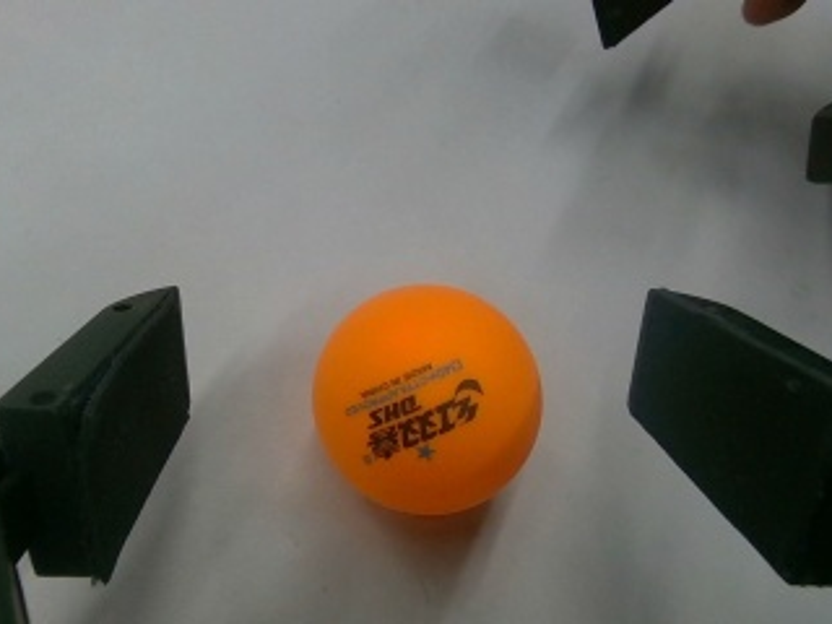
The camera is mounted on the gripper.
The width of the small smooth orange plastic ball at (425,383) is 3.6 cm.
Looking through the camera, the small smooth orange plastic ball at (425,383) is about 8.3 cm away.
